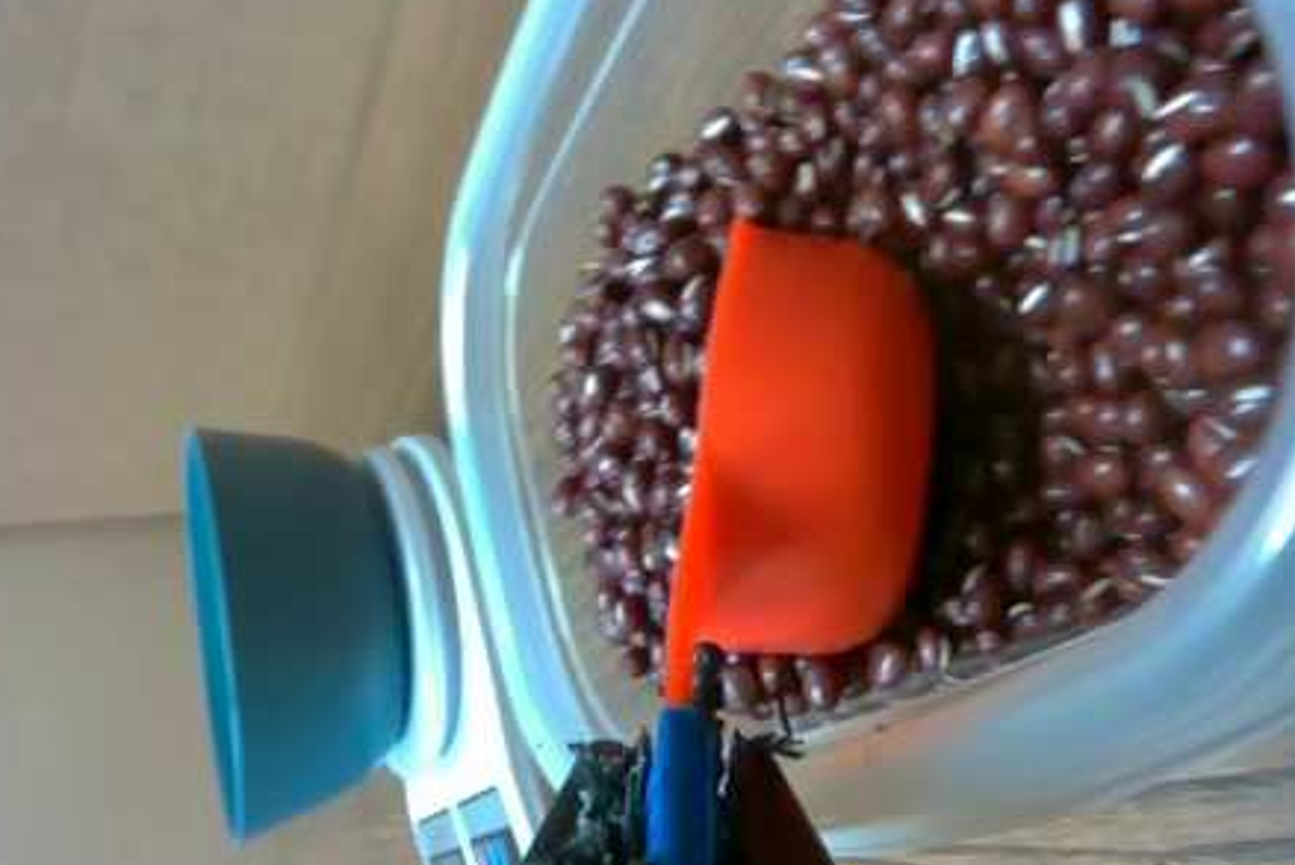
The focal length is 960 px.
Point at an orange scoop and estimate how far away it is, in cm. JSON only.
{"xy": [797, 547], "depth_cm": 11.8}
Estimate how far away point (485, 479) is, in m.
0.18
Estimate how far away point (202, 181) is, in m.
0.57
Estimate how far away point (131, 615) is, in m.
1.04
